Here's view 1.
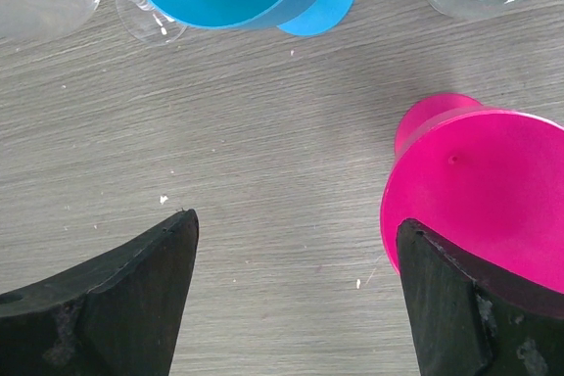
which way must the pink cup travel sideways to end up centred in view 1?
left
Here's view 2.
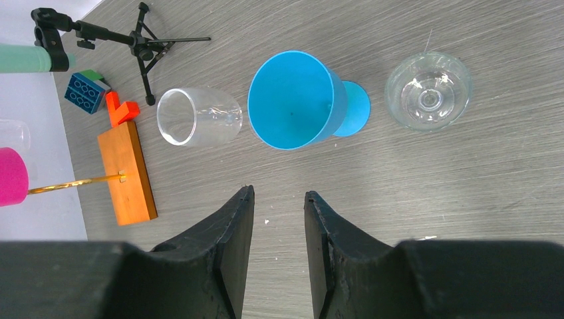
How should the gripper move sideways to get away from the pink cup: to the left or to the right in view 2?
right
